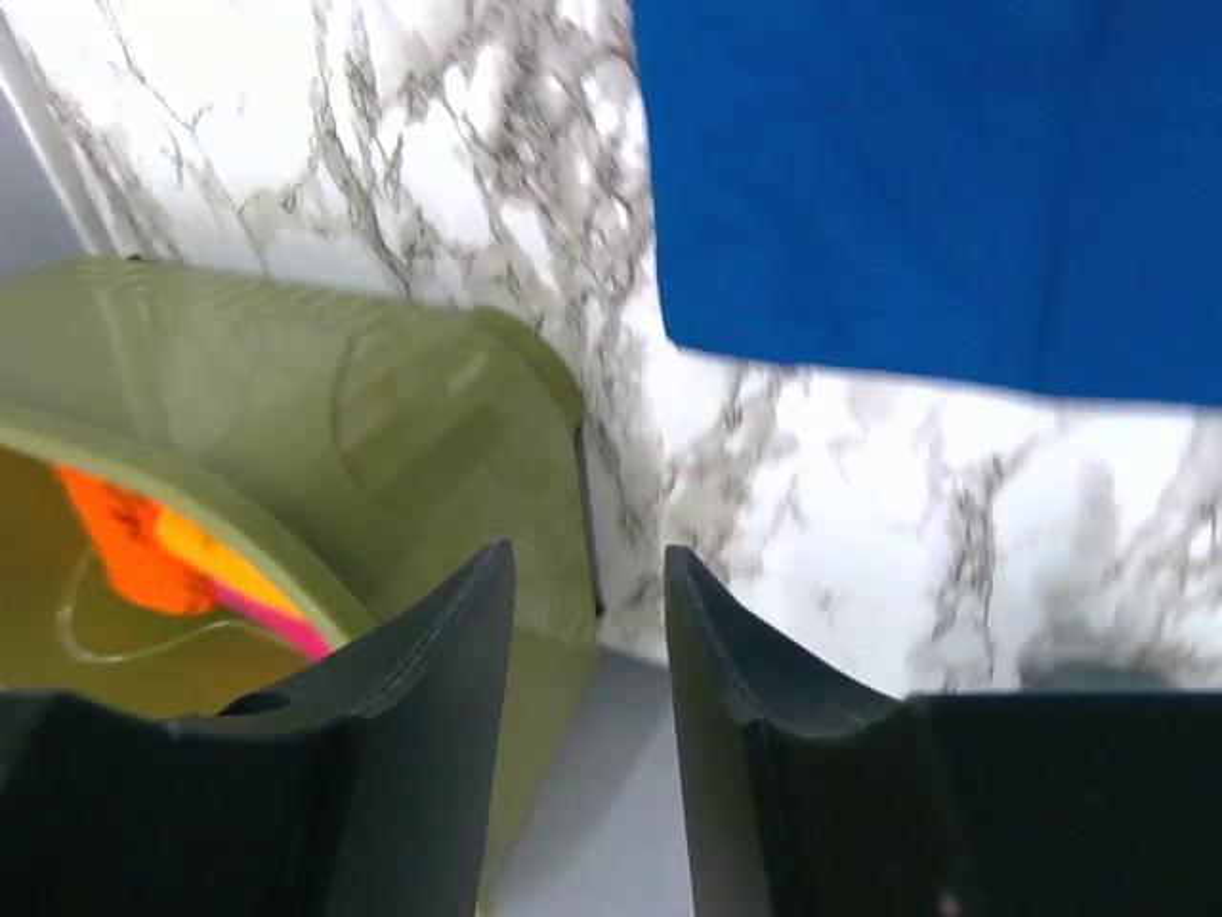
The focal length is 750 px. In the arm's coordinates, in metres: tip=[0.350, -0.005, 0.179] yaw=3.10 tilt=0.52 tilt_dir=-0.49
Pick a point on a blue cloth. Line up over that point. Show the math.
Blue cloth: at (951, 190)
Where the gripper would land: (807, 275)
Error right in the picture ≈ 0.040 m
Error up in the picture ≈ 0.035 m
Picture right, in the arm's axes = (cos(yaw), sin(yaw)) = (cos(3.10), sin(3.10)) = (-0.999, 0.042)
Picture up, in the arm's axes = (-sin(yaw), cos(yaw)) = (-0.042, -0.999)
Move = error right × picture right + error up × picture up = 0.040 × (-0.999, 0.042) + 0.035 × (-0.042, -0.999) = (-0.041, -0.033) m
Goal = tip + move = (0.350, -0.005) + (-0.041, -0.033) = (0.309, -0.038) m
Distance to move = √((-0.041)² + (-0.033)²) = 0.053 m
Lined up before moving (within 0.02 m)? 0.053 ≥ 0.02, so no
